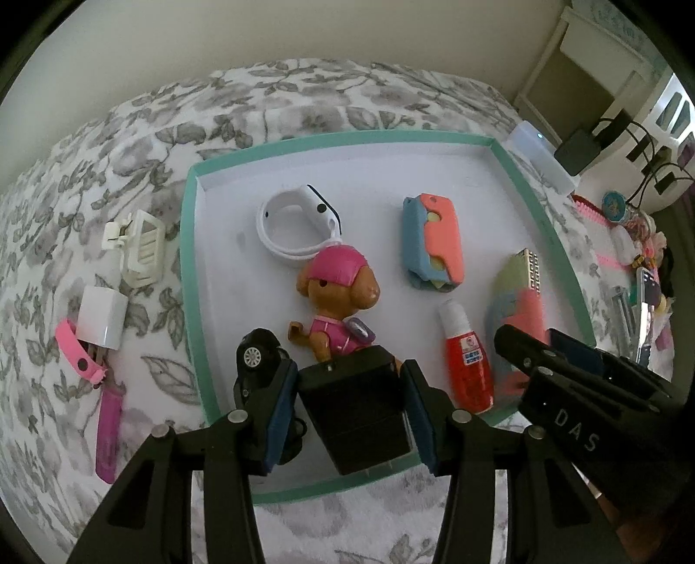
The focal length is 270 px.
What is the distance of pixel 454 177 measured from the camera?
0.221 metres

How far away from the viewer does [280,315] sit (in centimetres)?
16.7

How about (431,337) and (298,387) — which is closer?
(298,387)

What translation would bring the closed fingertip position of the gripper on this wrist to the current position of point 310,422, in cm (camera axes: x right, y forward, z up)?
(-2.1, 1.9, -4.1)

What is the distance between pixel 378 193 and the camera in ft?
0.664

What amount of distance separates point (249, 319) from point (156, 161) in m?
0.212

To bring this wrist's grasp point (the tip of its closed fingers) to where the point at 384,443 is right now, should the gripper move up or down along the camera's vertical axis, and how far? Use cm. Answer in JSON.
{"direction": "down", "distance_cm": 2.9}

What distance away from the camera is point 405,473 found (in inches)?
5.78

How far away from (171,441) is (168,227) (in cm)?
18.4

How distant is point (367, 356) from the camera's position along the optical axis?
0.116 meters

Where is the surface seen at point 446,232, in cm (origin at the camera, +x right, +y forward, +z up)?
(7.0, 17.4, 4.6)

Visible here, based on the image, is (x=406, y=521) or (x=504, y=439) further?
(x=406, y=521)

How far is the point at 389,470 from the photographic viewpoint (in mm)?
124

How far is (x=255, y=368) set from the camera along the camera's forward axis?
124mm

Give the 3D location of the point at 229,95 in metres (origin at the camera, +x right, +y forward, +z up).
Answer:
(-0.148, 0.239, 0.256)

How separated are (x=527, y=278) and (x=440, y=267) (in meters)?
0.080

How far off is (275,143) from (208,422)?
195 millimetres

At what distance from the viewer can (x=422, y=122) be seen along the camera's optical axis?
23.5 centimetres

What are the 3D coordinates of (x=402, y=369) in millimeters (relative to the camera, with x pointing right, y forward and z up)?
(24, 109, -30)

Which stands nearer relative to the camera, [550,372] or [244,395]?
[550,372]

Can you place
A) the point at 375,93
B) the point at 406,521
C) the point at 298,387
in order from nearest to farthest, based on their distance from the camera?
1. the point at 298,387
2. the point at 406,521
3. the point at 375,93

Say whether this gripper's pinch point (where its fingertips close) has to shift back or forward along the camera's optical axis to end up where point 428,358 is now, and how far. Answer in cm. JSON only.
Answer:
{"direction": "forward", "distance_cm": 3.8}

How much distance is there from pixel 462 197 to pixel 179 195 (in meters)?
0.254

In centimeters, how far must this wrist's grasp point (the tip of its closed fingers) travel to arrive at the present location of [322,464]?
7.1

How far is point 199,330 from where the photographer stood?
141 millimetres

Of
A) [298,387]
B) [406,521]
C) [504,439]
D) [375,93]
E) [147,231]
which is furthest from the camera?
[375,93]

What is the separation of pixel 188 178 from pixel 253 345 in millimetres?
136
